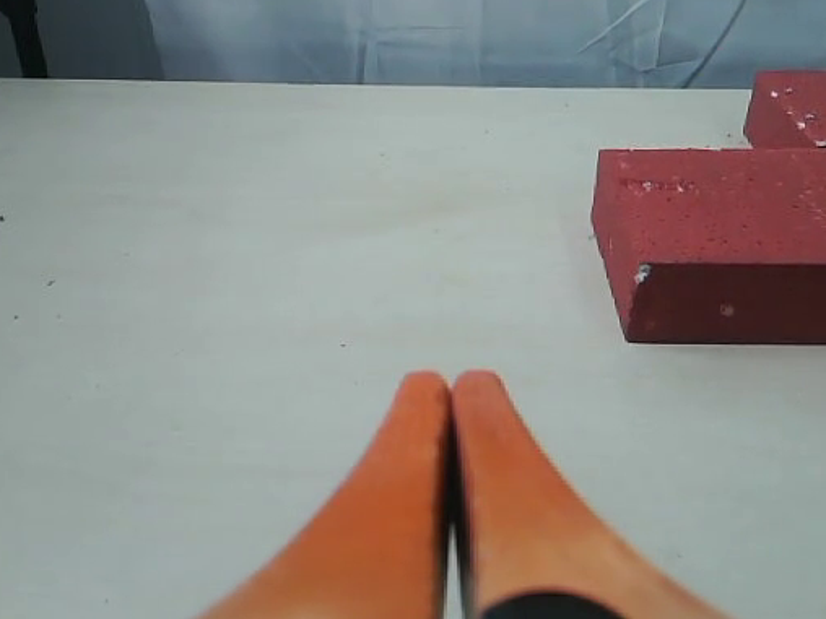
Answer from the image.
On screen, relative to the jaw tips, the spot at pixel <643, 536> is lower.
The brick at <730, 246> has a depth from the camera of 385mm.
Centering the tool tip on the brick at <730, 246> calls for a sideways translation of 137mm to the right.
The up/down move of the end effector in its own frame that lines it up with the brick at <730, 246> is 74mm down.
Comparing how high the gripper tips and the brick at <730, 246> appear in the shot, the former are lower.
